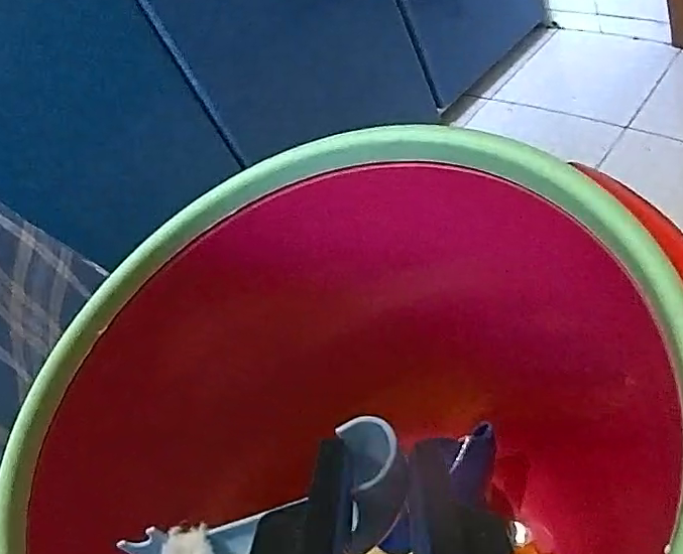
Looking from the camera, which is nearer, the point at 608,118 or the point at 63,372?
the point at 63,372

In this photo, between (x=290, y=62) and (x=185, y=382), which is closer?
(x=185, y=382)

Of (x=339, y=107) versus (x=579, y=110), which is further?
(x=579, y=110)

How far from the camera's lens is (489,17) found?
1.106 meters

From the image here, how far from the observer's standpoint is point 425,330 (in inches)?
11.80

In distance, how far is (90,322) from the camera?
0.801ft

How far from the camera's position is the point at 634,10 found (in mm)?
1066

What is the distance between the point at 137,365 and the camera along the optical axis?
0.259 metres

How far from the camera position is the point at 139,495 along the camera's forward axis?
250 millimetres

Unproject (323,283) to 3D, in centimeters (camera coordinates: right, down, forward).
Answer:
(-0.8, 0.3, 28.9)

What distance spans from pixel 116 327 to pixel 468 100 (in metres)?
1.058

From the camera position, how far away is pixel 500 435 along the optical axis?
32.9 centimetres

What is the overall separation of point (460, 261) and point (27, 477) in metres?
0.196

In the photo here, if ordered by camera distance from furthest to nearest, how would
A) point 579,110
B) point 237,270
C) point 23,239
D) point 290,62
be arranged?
1. point 579,110
2. point 290,62
3. point 23,239
4. point 237,270

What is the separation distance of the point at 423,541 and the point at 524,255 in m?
0.166

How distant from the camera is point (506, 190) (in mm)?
222

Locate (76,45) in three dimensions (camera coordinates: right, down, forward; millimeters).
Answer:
(-319, -277, 657)

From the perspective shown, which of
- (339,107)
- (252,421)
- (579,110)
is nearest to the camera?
(252,421)

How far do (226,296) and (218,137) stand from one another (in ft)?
1.966

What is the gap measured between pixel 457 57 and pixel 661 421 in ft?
3.348

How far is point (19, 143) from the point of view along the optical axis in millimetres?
653

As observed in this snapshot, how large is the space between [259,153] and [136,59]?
23.9cm

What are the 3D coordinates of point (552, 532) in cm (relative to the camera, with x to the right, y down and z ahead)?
(12.0, 14.7, 32.0)
